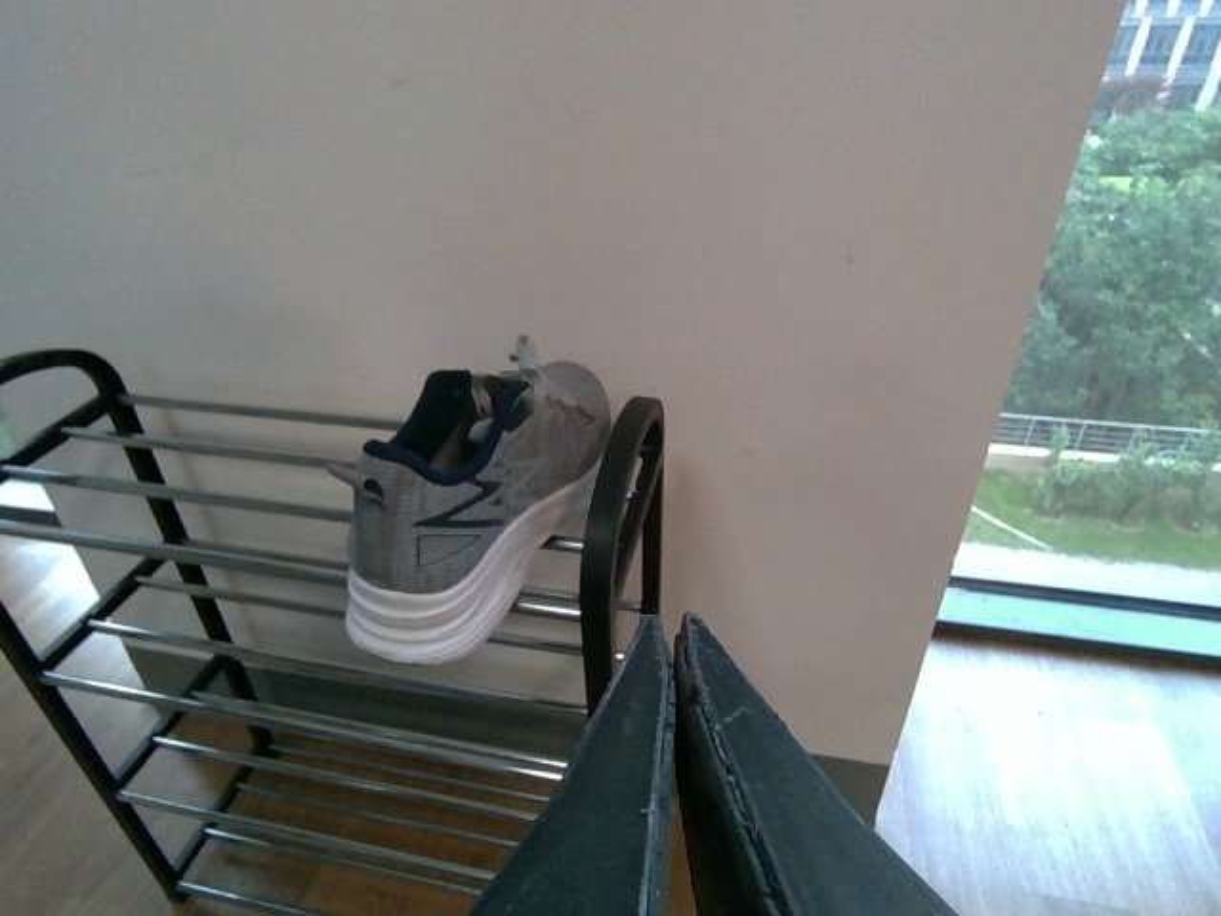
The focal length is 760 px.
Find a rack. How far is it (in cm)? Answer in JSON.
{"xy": [281, 771], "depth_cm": 89.4}
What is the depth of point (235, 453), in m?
0.684
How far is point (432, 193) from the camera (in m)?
0.532
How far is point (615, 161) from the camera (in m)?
0.495
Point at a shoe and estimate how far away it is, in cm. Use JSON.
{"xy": [472, 485], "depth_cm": 37.0}
